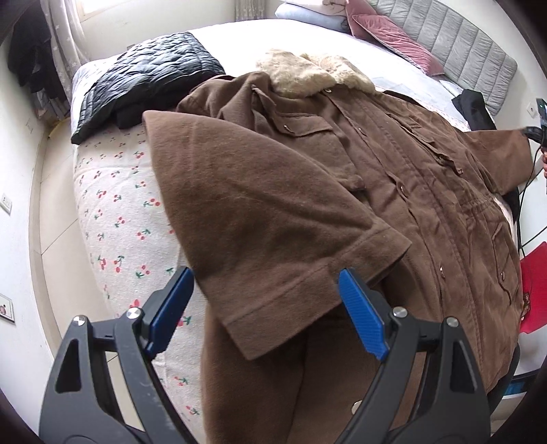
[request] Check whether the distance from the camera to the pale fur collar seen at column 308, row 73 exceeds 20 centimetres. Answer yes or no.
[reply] yes
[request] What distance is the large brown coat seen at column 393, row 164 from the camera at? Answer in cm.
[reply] 23.7 centimetres
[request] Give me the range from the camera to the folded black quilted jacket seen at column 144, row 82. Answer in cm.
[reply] 23.7 centimetres
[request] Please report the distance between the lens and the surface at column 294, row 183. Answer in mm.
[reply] 139 millimetres
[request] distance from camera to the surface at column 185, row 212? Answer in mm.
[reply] 125 millimetres
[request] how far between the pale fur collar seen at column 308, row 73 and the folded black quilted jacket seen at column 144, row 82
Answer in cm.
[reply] 26.5 centimetres
